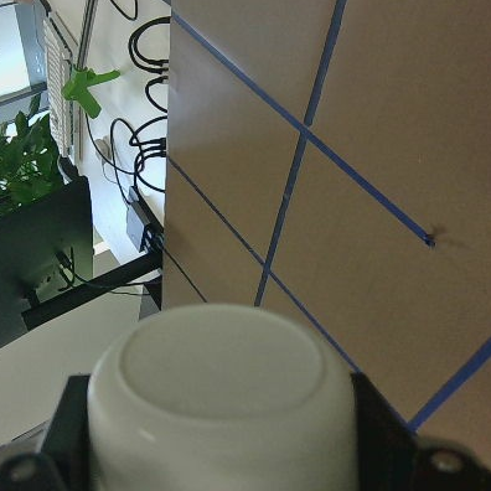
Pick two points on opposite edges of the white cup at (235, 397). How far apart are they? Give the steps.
Actual size ≈ 5.4 cm
Endpoints: (88, 397), (352, 397)
Size in the image = 352 - 88 = 264 px
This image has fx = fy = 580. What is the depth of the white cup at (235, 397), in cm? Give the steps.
Depth = focal length × actual size / size in the image = 580 × 5.4 / 264 = 11.9 cm
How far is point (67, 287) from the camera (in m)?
1.270
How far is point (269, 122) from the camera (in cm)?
60.4
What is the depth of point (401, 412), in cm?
61.7
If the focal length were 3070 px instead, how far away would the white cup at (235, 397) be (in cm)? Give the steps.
Depth = focal length × actual size / size in the image = 3070 × 5.4 / 264 = 62.8 cm
